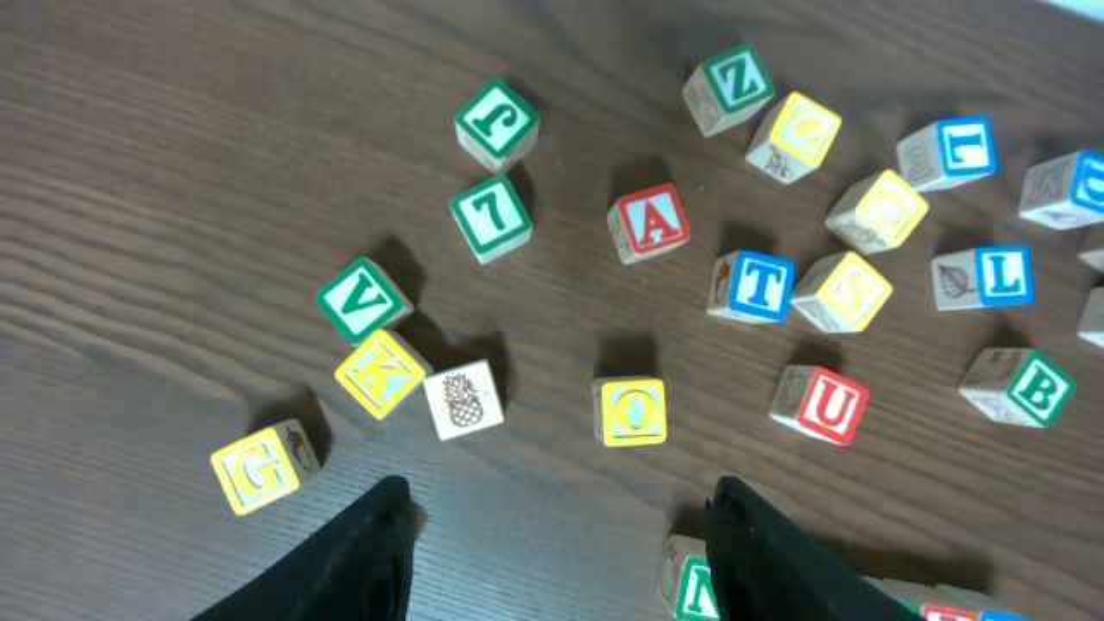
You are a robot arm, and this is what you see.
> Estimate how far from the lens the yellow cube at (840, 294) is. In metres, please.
about 0.276 m
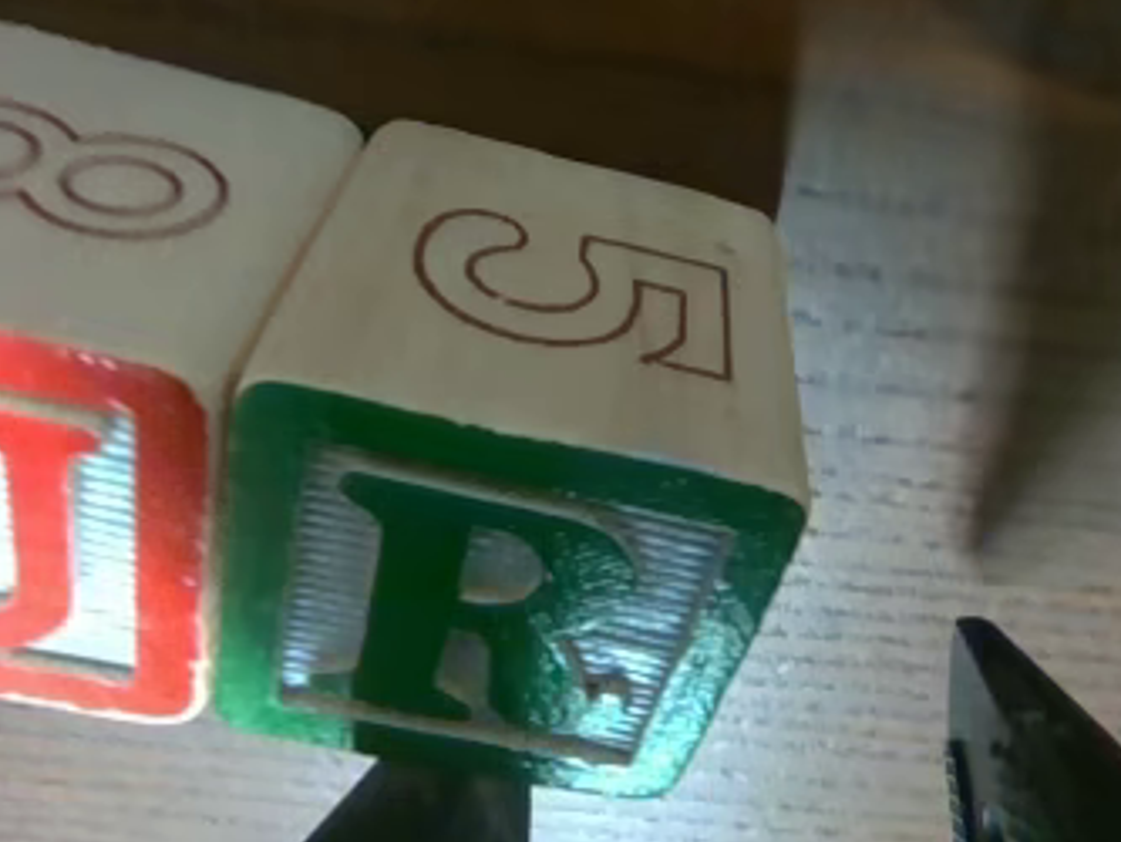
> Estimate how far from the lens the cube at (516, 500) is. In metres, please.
about 0.056 m
